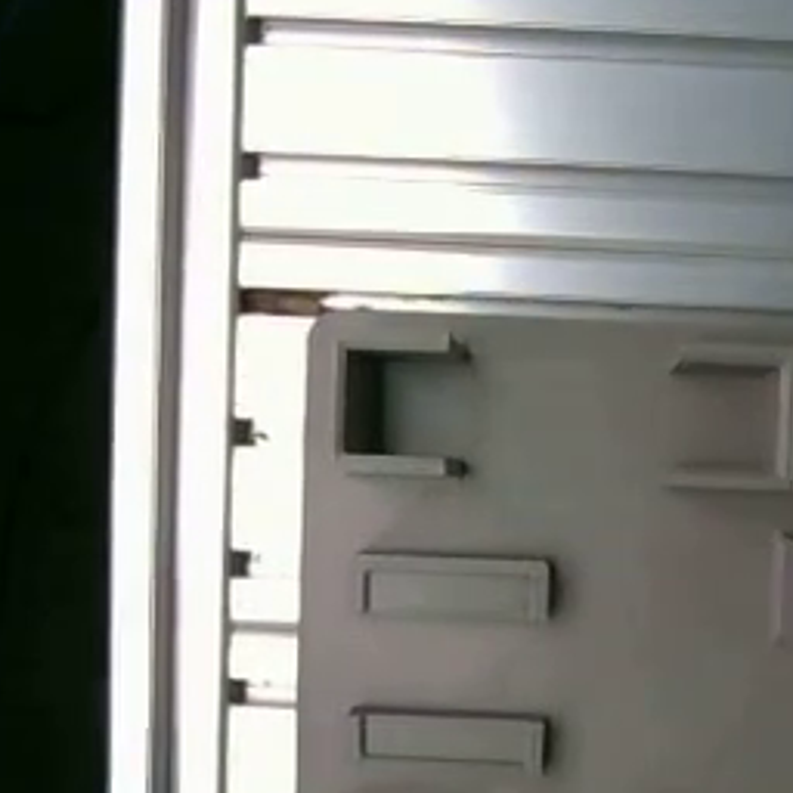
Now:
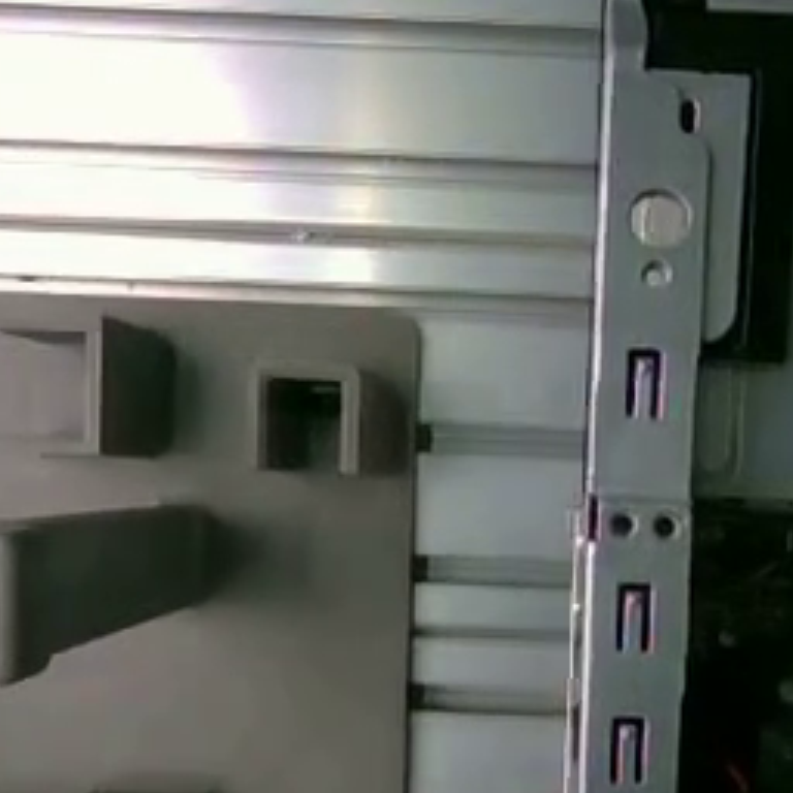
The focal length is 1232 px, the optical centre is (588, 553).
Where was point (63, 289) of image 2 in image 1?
[674, 319]
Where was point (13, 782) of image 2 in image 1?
out of view
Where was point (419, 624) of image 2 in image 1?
out of view
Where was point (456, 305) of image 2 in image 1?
out of view
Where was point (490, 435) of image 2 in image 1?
out of view
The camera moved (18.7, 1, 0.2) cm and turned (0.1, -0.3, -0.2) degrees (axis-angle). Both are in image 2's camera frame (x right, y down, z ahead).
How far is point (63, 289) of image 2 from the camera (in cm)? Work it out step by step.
In image 1: (674, 319)
Lens distortion: small
Without the rotation = (674, 319) rotated by (-0.1, 0.3, 0.2) degrees = (681, 321)
Shift in x = 681 - 63 = 618 px
Pixels from centre = 681 - 588 = 93 px
Depth = (focal length * move right - pixels from centre * move ahead) / shift = (1232 * 18.7 - 93 * 0.2) / 618 = (23038.4 - 18.6) / 618 = 23019.8 / 618 = 37.2 cm
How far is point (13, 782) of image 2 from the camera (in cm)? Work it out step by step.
In image 1: out of view, so can't triangulate
Depth ≈ 37.3 cm
